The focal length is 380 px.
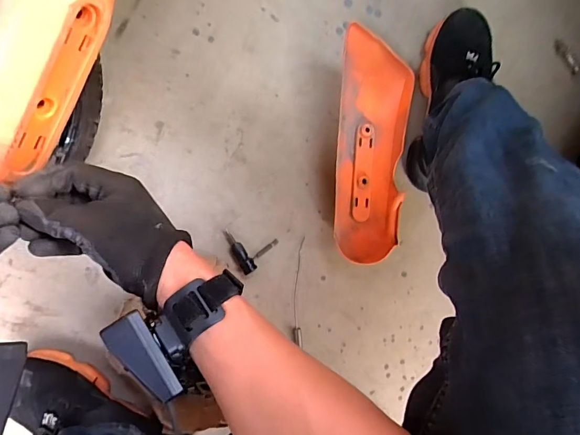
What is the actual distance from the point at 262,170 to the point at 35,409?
0.444m

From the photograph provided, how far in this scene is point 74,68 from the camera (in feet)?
1.054

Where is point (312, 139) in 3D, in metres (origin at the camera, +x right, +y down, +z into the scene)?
(0.036, -0.123, 0.597)

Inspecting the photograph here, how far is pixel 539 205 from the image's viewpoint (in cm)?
25.4

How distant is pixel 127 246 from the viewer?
0.908 ft

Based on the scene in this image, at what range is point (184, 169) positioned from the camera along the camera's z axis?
56.8cm

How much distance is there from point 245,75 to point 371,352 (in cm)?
48.3

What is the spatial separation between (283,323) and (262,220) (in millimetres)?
163

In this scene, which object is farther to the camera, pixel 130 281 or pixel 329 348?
pixel 329 348

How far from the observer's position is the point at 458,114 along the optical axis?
0.441 metres

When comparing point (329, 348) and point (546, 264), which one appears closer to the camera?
point (546, 264)

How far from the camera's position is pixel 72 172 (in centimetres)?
30.7

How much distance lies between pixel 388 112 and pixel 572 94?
0.363m

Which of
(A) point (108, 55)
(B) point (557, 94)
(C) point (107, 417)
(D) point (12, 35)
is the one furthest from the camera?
(B) point (557, 94)

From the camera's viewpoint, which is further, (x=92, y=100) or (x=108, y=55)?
(x=108, y=55)

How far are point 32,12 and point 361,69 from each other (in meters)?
0.407

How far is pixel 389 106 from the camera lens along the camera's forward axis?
0.578m

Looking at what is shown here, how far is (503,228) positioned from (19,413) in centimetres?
60.7

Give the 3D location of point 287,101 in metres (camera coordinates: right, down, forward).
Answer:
(-0.004, -0.180, 0.589)

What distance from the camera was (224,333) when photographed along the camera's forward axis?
271 millimetres

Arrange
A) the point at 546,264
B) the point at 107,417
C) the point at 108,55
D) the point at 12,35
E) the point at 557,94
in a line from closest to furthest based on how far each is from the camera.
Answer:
the point at 546,264 < the point at 12,35 < the point at 107,417 < the point at 108,55 < the point at 557,94

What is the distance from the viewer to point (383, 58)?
546 mm

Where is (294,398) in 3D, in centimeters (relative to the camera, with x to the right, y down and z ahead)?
(0.3, 11.9, 24.9)
